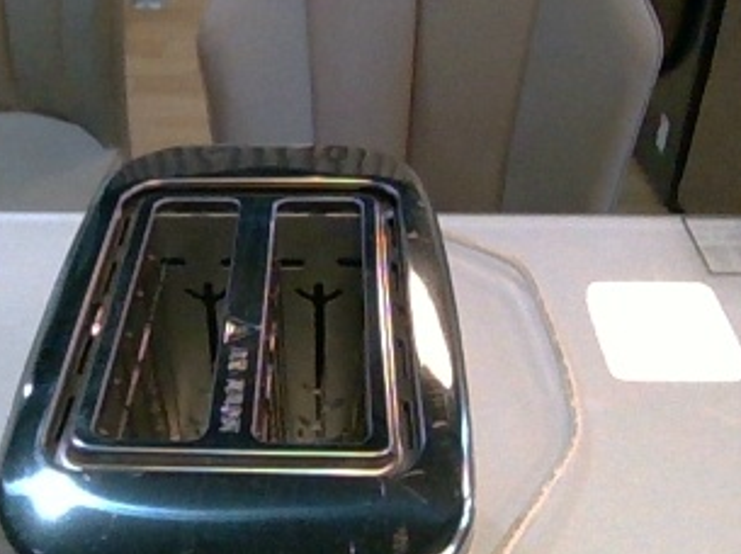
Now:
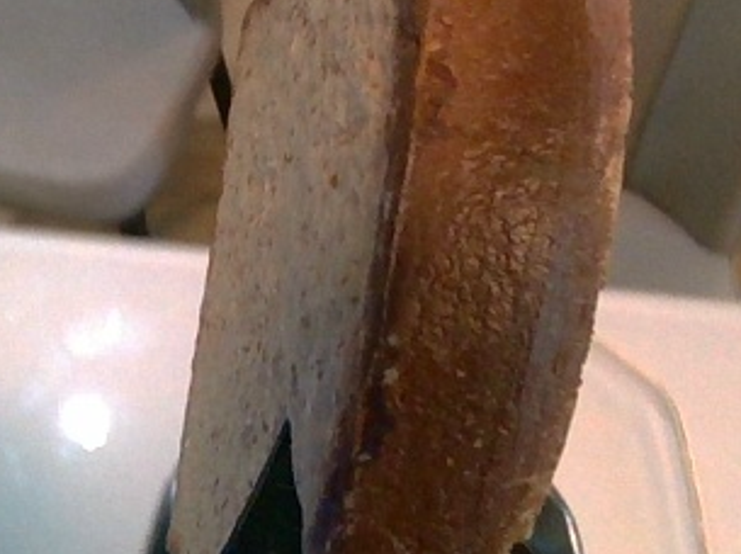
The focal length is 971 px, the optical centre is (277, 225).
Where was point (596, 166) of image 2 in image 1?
moved
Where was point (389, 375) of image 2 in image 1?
moved
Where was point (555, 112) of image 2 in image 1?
moved
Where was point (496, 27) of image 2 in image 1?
moved
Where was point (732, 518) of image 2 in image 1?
[583, 340]
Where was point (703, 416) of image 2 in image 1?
[552, 281]
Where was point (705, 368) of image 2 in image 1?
[551, 252]
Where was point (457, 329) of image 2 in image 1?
moved
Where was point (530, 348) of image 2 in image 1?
moved
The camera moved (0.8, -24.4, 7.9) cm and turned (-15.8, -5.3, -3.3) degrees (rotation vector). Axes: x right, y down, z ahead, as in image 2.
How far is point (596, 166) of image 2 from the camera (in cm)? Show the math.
Same point in image 1: it moved, so can't triangulate
Depth by eye ≈ 7.0 cm
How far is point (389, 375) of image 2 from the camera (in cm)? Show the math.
Same point in image 1: it moved, so can't triangulate
Depth by eye ≈ 6.7 cm
